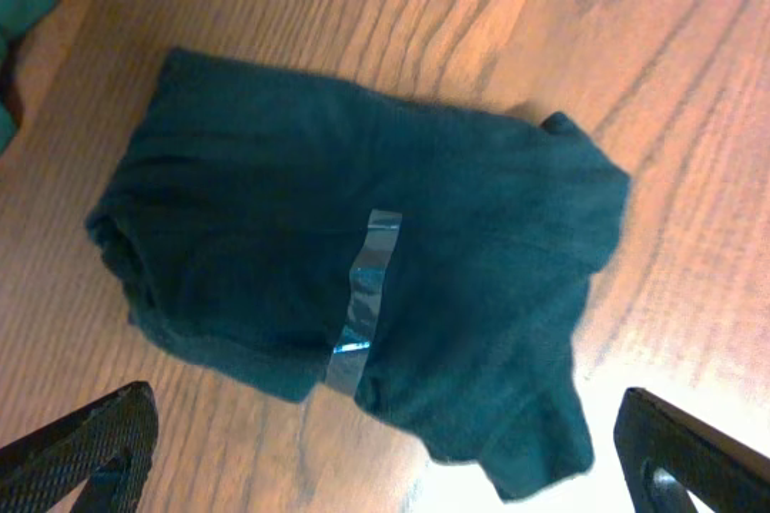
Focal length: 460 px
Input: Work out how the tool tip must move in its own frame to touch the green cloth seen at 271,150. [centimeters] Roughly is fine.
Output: left by 4 centimeters; up by 4 centimeters; forward by 10 centimeters
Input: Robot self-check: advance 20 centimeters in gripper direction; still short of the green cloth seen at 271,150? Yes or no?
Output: no
